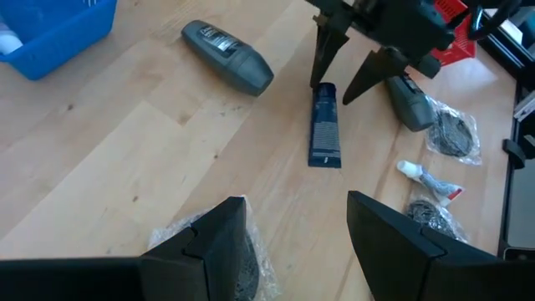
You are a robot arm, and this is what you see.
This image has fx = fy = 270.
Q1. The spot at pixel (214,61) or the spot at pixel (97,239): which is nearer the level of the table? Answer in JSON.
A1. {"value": "spot at pixel (97,239)"}

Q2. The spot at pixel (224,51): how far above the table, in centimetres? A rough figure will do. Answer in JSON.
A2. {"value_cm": 4}

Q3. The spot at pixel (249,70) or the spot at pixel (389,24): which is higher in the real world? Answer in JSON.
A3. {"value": "spot at pixel (389,24)"}

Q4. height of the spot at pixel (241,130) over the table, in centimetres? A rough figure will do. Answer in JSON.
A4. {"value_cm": 0}

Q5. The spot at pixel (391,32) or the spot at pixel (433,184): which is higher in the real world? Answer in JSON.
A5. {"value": "spot at pixel (391,32)"}

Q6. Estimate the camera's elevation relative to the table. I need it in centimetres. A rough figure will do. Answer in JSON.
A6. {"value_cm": 27}

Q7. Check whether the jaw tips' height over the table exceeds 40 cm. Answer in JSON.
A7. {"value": false}

